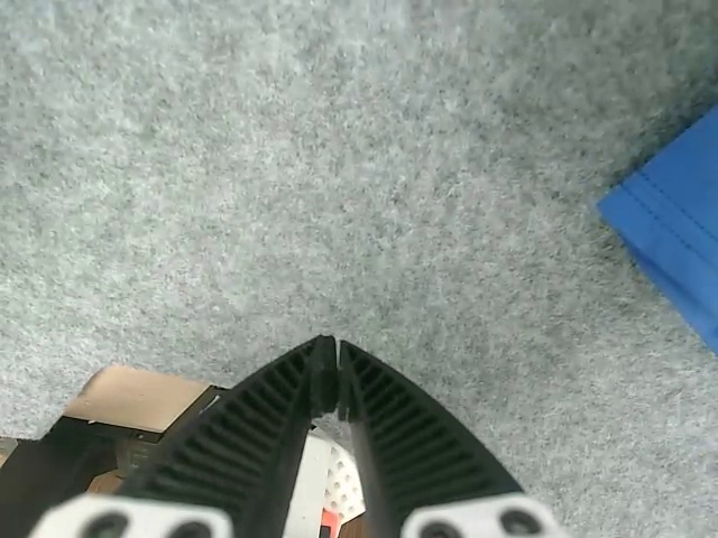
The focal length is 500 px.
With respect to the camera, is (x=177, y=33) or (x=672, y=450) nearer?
(x=177, y=33)

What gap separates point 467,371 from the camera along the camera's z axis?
0.21 metres

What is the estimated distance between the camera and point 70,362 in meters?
0.23

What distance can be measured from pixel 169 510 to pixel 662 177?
15.5cm

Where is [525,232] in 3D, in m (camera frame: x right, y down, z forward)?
(0.058, -0.014, 0.188)

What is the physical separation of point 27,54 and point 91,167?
41mm

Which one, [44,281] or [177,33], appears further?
[44,281]

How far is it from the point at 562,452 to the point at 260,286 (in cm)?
15.6

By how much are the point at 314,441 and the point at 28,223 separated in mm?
153

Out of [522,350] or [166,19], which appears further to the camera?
[522,350]

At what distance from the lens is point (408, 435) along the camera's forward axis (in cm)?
9.7

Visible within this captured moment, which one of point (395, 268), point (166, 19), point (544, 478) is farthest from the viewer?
point (544, 478)

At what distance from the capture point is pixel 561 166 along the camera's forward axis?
0.570 ft

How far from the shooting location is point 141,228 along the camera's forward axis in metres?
0.20

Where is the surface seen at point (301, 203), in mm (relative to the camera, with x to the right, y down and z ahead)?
(-25, -24, 187)

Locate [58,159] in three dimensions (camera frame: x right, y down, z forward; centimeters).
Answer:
(-11.3, -4.0, 18.6)

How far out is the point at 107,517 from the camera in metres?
0.07

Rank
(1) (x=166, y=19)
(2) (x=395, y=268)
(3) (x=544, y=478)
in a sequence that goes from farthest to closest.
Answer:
1. (3) (x=544, y=478)
2. (2) (x=395, y=268)
3. (1) (x=166, y=19)

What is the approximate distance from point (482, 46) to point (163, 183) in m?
0.12

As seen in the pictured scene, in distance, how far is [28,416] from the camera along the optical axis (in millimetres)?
242

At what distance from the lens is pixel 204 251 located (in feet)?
0.66

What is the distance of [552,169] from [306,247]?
0.306ft

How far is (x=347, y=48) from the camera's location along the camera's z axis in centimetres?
15.9
